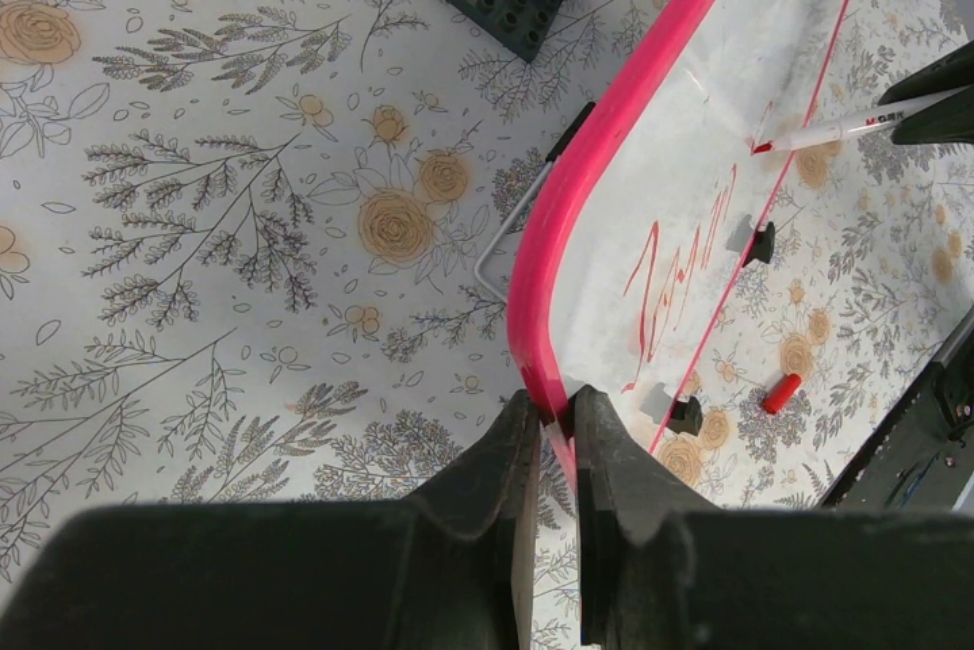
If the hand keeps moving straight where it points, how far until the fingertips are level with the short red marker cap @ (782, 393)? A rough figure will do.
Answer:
7 inches more.
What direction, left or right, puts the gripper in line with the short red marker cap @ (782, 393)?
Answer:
Going by the photo, right.
